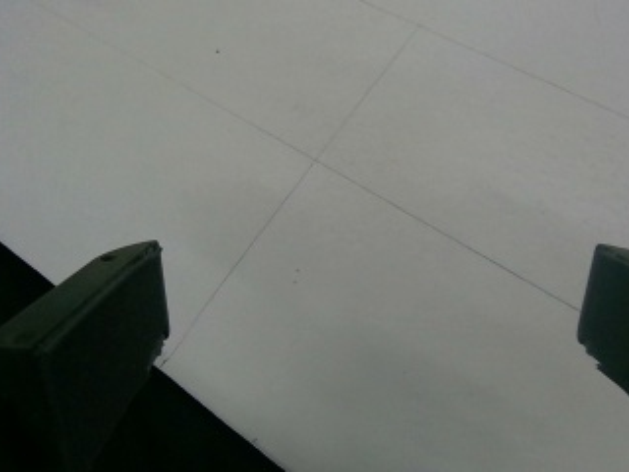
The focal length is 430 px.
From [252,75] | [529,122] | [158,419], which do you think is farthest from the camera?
[252,75]

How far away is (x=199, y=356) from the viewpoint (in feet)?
0.567

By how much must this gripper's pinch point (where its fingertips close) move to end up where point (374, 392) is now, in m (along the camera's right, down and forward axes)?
(0.010, 0.053, 0.050)

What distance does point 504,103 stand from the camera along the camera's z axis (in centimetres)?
19.6

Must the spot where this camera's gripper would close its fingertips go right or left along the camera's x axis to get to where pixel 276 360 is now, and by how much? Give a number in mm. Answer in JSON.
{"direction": "left", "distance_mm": 28}

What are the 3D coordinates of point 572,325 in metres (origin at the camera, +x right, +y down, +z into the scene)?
(0.101, 0.035, 0.161)

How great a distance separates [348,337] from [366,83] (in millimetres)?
121

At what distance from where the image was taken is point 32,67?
0.232 m

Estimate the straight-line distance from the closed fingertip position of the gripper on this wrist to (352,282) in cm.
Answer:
6.6

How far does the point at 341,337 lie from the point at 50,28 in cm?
23.2

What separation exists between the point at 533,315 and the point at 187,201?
0.154 meters

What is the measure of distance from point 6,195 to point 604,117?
28.1 cm

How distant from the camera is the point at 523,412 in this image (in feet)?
0.505

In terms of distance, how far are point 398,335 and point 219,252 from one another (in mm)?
83

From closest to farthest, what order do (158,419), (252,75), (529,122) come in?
(158,419), (529,122), (252,75)

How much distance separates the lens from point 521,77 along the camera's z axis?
200 millimetres

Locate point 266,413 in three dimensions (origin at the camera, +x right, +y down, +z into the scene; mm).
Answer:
(-18, 68, 163)

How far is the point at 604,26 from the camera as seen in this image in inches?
8.06

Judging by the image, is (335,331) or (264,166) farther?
(264,166)

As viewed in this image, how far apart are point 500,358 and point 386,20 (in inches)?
6.81

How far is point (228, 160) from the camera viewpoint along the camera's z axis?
0.201m

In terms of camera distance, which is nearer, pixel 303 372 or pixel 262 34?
pixel 303 372

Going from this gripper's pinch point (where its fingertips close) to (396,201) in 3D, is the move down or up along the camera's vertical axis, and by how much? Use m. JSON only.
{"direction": "up", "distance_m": 0.021}

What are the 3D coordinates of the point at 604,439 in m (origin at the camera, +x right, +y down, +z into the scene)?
(0.104, 0.073, 0.148)

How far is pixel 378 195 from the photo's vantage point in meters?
0.188

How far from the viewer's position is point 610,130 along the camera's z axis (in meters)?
0.186
